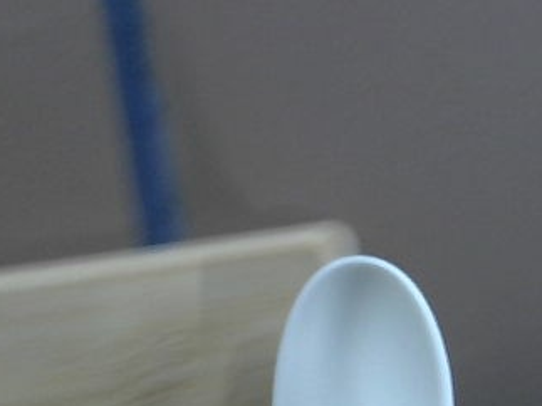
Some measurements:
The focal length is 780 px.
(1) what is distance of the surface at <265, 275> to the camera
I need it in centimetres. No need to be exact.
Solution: 17 cm.
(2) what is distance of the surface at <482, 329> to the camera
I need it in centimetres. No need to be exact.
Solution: 18 cm.
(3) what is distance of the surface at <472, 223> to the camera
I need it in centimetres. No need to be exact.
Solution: 18 cm.
